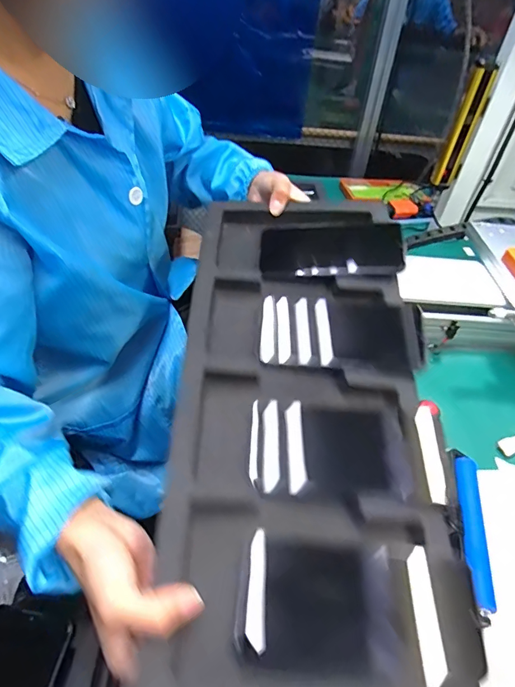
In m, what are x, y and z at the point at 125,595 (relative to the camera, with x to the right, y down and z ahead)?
(-0.082, 0.157, 0.269)

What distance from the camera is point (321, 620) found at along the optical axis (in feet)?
0.953

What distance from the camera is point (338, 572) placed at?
0.310 m

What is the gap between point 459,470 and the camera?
18.91 inches

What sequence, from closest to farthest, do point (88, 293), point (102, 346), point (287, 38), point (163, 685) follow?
point (163, 685) < point (88, 293) < point (102, 346) < point (287, 38)

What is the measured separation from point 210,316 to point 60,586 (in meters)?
0.259

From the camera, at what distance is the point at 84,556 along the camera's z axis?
11.55 inches

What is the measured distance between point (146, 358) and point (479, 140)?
698 mm

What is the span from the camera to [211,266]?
458mm

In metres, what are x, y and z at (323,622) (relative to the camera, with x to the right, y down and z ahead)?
(0.044, 0.188, 0.290)

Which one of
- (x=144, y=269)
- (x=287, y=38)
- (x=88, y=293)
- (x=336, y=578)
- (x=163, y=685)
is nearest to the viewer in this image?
(x=163, y=685)

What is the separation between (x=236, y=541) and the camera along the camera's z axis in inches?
12.10

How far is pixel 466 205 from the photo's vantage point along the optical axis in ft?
2.797

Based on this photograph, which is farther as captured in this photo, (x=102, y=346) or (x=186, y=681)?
(x=102, y=346)

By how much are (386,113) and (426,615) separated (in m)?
1.168

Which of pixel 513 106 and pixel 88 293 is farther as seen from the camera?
pixel 513 106

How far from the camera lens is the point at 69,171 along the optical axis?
16.70 inches

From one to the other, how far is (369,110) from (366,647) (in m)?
1.157

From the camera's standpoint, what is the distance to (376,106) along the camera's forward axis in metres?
1.079

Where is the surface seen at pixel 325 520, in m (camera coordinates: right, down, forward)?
(0.052, 0.136, 0.330)

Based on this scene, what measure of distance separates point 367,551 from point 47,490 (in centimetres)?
25.0

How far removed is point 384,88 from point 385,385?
0.971 meters

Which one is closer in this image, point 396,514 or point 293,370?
point 396,514
